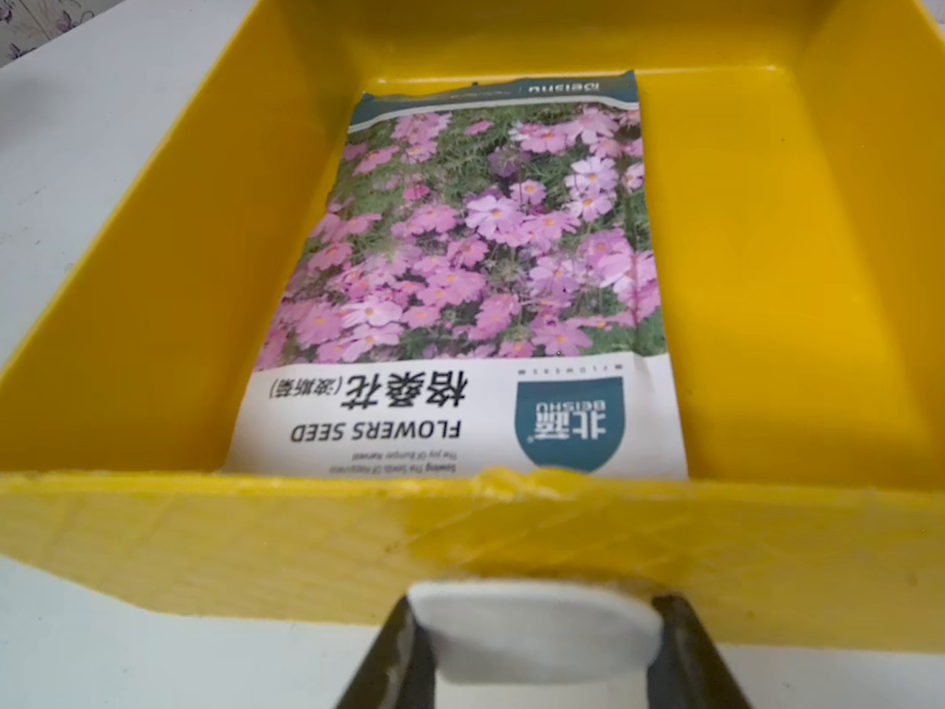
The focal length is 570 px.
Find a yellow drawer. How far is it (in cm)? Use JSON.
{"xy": [812, 325], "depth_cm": 16.6}
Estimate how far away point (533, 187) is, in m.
0.182
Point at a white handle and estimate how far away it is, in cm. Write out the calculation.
Location: (535, 646)
Edge pixels: (425, 633), (660, 633)
Apparent size = 660 - 425 = 235 px
Actual size ~ 3.5 cm
Depth = focal length * actual size / apparent size = 570 * 3.5 / 235 = 8.5 cm
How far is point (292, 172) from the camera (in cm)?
18.4
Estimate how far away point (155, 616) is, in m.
0.194
